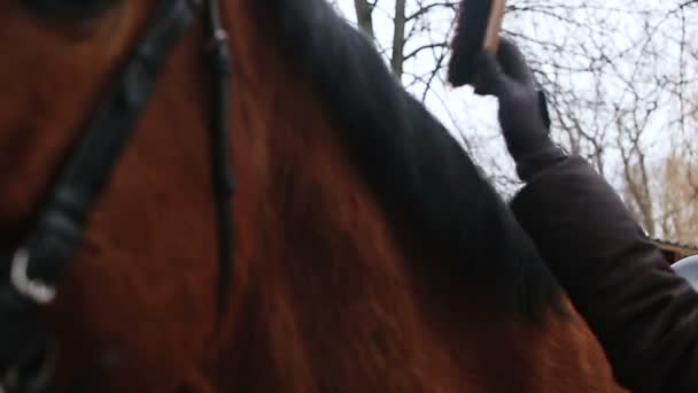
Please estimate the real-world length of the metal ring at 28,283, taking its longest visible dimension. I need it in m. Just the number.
0.05

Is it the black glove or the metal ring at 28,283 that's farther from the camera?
black glove

